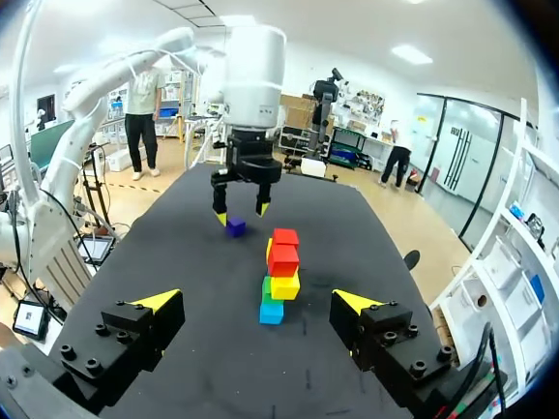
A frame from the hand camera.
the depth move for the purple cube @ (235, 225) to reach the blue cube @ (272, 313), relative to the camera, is closer
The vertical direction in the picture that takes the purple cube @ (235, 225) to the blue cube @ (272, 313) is down.
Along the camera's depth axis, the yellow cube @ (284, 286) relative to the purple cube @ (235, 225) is closer.
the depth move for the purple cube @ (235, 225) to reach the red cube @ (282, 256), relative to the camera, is closer
